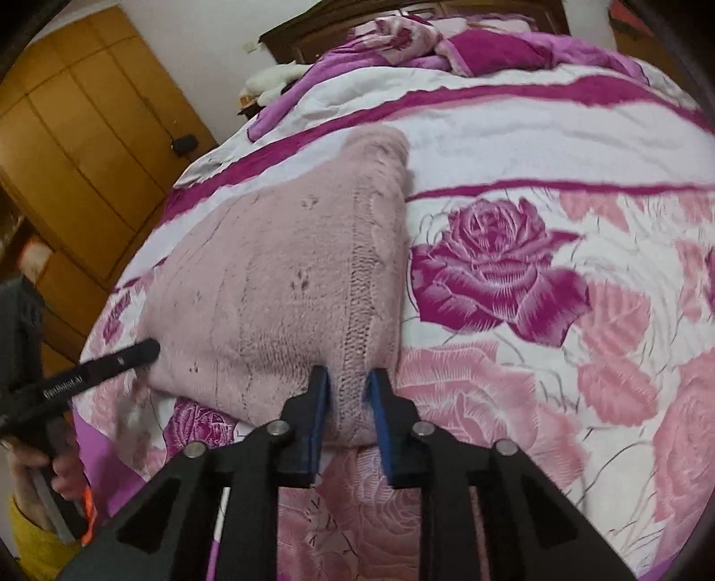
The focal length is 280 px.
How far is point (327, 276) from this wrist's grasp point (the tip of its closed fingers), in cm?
5.2

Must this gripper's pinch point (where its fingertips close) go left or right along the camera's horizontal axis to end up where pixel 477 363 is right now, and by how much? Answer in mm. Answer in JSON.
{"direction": "right", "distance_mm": 60}

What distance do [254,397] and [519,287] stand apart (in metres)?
0.156

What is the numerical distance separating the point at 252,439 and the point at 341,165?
0.193 meters

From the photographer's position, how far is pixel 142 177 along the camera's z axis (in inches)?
54.66

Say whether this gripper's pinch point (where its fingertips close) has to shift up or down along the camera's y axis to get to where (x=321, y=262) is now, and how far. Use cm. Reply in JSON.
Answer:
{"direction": "up", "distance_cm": 5.9}

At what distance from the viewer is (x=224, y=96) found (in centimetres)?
161.7

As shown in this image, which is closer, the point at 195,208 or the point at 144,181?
the point at 195,208

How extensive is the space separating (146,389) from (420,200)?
0.295 metres

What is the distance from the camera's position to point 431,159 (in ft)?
0.754

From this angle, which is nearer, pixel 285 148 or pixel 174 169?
pixel 285 148

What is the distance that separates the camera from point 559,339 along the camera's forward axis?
0.103 meters

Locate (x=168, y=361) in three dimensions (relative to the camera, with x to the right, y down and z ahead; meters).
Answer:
(-0.134, 0.043, 0.175)

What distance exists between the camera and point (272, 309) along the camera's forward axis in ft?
0.455

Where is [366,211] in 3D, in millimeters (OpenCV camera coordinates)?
(12, -55, 153)

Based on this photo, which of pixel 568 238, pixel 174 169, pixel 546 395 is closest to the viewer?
pixel 546 395

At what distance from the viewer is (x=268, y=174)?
1.225 ft

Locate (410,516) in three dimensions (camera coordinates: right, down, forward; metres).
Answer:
(0.027, 0.086, 0.084)

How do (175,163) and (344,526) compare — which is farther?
(175,163)

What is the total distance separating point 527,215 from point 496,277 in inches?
2.50

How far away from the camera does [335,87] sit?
18.69 inches

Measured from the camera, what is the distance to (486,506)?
52 mm

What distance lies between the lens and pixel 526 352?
10.7 cm

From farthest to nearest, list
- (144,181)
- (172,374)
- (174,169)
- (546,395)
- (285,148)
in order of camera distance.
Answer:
(174,169)
(144,181)
(285,148)
(172,374)
(546,395)

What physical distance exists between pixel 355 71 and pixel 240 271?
60.3cm

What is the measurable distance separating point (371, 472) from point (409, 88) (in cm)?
62.1

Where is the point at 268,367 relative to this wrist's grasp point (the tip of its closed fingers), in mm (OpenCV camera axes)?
(-40, -5, 5)
